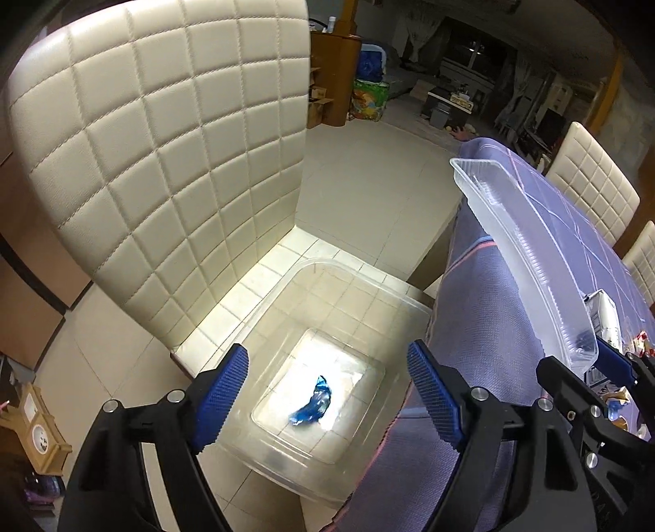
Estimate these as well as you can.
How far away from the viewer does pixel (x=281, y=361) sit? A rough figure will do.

~16 in

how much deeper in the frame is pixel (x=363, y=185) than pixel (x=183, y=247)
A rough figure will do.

~47 in

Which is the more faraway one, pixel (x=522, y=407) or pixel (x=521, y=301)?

Pixel (x=521, y=301)

